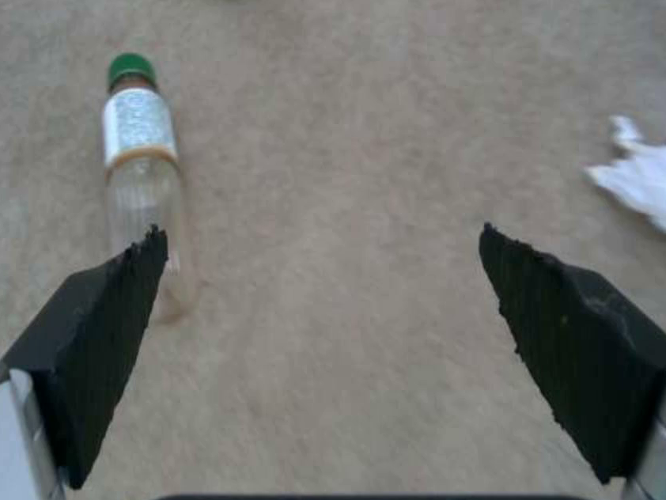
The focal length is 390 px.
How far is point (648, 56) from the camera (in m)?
0.331
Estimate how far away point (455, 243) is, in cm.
28.5
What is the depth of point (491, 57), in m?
0.345
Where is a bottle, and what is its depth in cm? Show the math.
Location: (145, 191)
Edges: (107, 192), (181, 182)
Size in the image = √((181 − 107)² + (192 − 182)²) = 75 px
Real size ≈ 5.2 cm
Depth = focal length × real size ÷ size in the image = 390 × 5.2 ÷ 75 = 27.0 cm
